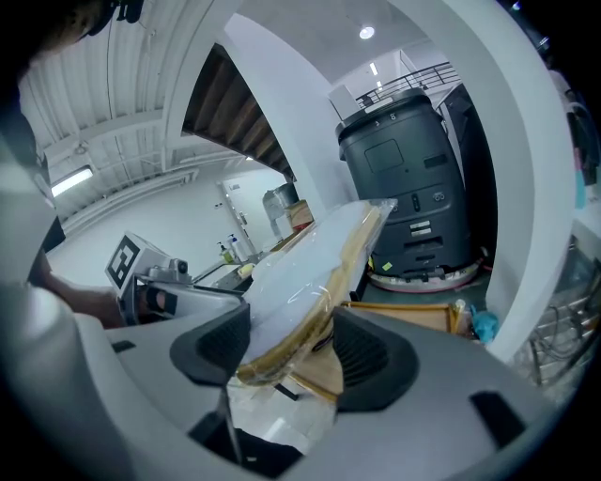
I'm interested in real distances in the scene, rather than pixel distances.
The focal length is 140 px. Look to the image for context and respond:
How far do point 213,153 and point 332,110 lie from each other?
2.253 metres

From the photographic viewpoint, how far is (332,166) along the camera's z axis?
2.897 ft

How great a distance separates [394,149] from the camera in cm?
49.6

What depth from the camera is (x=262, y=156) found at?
7.546 ft

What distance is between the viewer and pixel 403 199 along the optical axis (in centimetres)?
56.5

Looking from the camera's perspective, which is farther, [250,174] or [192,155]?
[250,174]

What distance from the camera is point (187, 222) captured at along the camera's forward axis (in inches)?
97.74

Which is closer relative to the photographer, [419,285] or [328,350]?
[328,350]

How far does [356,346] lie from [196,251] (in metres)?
3.164

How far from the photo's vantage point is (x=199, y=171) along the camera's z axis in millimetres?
2712

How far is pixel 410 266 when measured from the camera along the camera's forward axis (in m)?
0.653

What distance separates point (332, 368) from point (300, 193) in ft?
5.118

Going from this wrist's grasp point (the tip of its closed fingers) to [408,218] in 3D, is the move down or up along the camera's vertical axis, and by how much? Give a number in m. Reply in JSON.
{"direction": "up", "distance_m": 0.158}

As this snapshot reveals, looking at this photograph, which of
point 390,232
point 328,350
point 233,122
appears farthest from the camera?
point 233,122

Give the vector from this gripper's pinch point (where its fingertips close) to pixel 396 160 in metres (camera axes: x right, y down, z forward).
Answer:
(0.471, -0.414, 0.404)

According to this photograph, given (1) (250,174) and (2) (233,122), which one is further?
(1) (250,174)

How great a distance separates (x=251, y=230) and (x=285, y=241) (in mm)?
2275

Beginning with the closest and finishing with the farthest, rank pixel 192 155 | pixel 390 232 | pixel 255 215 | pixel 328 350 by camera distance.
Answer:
pixel 328 350, pixel 390 232, pixel 192 155, pixel 255 215

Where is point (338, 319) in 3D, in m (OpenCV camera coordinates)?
(0.028, 0.051, 0.081)

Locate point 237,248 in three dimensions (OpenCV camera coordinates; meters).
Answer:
(-0.377, 0.057, 0.904)

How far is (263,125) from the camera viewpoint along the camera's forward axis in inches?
64.32

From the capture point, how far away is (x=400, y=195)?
566 millimetres

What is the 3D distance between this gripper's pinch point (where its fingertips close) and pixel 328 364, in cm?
34.5

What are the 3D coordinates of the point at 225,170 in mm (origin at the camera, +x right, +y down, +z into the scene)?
(-1702, -1739, 3153)

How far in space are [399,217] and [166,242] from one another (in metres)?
3.331

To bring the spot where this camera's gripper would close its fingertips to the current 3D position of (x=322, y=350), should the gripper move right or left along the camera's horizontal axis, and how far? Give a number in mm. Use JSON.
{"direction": "right", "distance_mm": 89}

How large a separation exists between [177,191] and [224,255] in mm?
2524
